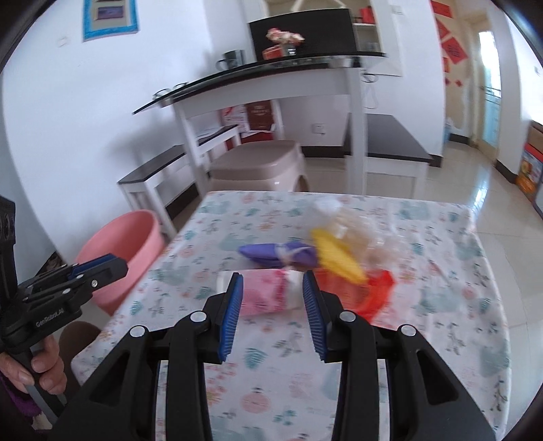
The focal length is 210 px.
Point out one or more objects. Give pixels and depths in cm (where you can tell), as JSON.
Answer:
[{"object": "pink wrapper", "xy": [261, 293], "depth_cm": 19.8}, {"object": "clear bag", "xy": [356, 224]}]

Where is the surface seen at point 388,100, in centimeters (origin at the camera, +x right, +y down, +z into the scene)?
(90.1, -95.2, 122.6)

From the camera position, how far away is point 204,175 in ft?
2.651

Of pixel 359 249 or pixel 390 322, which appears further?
pixel 359 249

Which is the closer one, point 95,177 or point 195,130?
point 95,177

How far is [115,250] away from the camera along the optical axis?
386 mm

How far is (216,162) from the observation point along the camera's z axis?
2.226 ft

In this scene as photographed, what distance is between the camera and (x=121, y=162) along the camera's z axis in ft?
3.074

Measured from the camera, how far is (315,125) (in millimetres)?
1629

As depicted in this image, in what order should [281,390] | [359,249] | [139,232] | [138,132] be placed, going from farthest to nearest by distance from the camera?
[138,132] → [139,232] → [359,249] → [281,390]

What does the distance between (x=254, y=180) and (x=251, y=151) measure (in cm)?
16.1

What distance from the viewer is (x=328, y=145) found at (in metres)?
1.708

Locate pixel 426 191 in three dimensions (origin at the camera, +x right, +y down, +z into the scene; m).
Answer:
(1.079, -0.225, 1.161)

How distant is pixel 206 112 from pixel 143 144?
29.16 inches

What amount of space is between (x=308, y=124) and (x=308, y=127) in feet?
0.101

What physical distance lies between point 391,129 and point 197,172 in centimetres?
89.7

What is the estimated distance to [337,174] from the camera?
4.987 feet

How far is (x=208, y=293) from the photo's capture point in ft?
0.799
